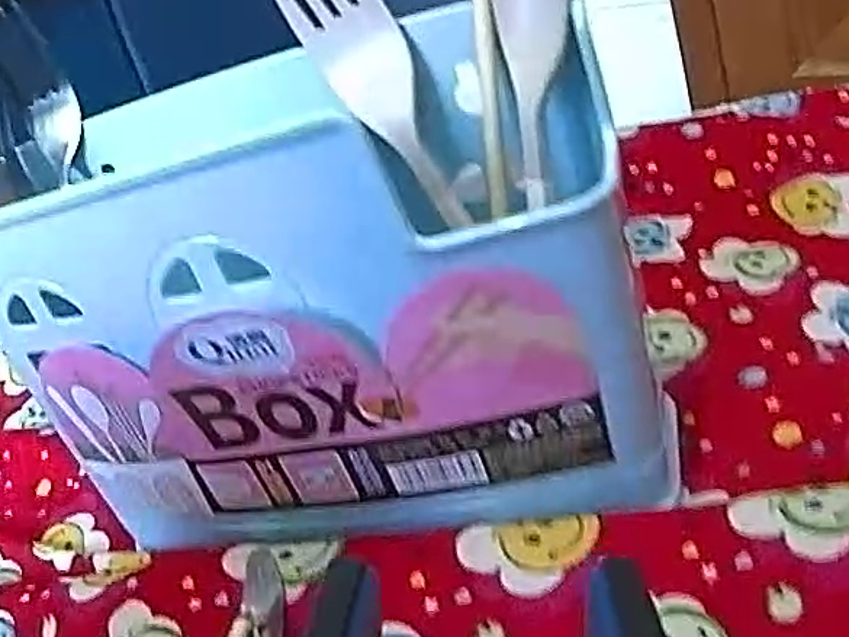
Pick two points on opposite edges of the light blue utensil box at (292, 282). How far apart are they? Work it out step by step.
Real size ~ 14.1 cm
Edges: (256, 61), (335, 534)
Apparent size = sqrt((335 - 256)**2 + (534 - 61)**2) = 480 px
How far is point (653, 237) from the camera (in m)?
0.370
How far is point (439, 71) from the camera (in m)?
0.235
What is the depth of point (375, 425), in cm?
23.4
